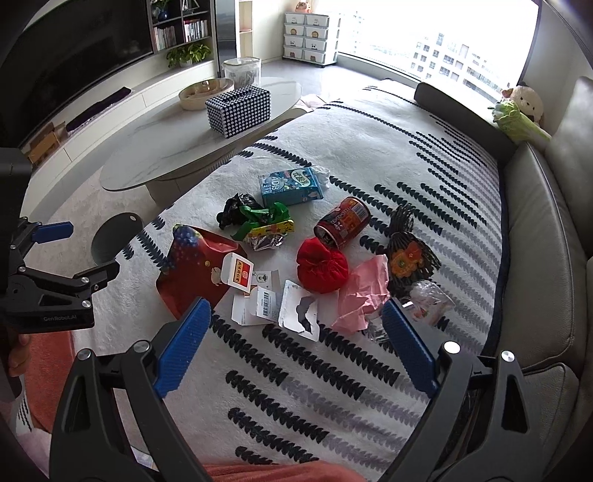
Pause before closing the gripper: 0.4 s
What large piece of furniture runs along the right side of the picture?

A sofa

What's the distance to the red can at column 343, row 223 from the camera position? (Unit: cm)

approx. 36.8 cm

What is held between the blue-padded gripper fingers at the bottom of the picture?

Nothing

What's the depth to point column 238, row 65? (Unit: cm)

approx. 73.9 cm

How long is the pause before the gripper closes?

0.4 s

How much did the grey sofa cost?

Can't tell from the photo

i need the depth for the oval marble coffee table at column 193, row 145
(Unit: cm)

approx. 61.9 cm

